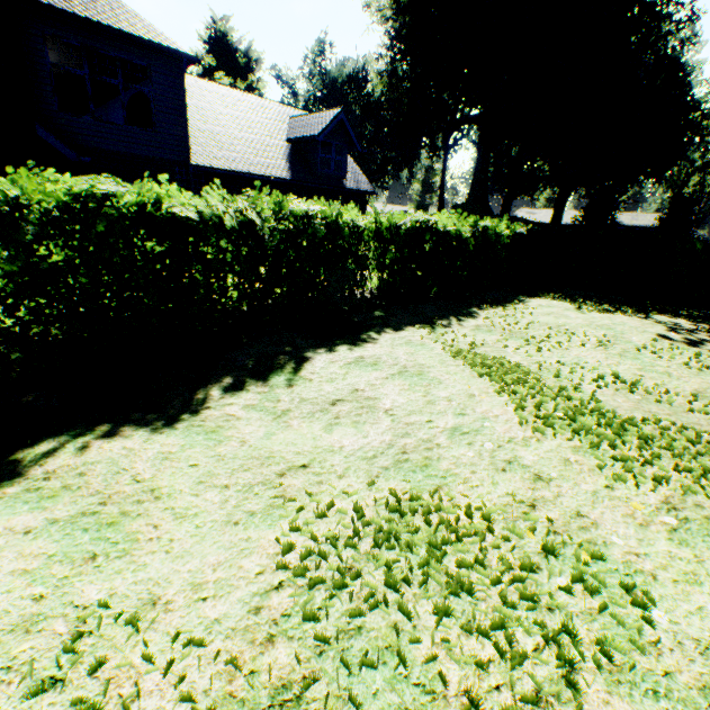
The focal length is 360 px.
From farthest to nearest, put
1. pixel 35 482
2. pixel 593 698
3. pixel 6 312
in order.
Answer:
pixel 6 312 > pixel 35 482 > pixel 593 698

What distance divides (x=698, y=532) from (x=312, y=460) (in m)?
3.44

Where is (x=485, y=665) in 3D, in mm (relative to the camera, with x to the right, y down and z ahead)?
(713, 1698, 1962)

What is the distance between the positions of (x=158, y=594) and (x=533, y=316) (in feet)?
32.3

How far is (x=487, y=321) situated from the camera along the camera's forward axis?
29.3 ft

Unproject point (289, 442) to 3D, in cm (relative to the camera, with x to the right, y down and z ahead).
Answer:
(-72, 98, 399)

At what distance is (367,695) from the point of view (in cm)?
187

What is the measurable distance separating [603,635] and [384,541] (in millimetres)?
1399

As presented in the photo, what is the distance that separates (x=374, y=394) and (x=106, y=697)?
11.9 feet

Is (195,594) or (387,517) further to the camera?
(387,517)

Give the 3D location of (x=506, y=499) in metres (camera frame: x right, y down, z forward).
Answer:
(1.38, 1.32, 3.28)

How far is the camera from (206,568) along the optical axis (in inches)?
98.0

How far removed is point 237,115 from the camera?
17.7m

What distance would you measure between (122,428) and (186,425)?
2.11 feet

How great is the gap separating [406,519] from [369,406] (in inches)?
72.8

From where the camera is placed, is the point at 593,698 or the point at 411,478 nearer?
the point at 593,698

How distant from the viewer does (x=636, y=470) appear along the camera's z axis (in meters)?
3.71

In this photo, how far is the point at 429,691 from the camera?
6.16 feet

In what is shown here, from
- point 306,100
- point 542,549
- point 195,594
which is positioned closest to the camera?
point 195,594

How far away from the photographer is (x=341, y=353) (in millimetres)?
5933

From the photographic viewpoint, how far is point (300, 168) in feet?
59.2

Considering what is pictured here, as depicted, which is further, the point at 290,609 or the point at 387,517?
the point at 387,517

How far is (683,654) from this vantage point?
214 cm
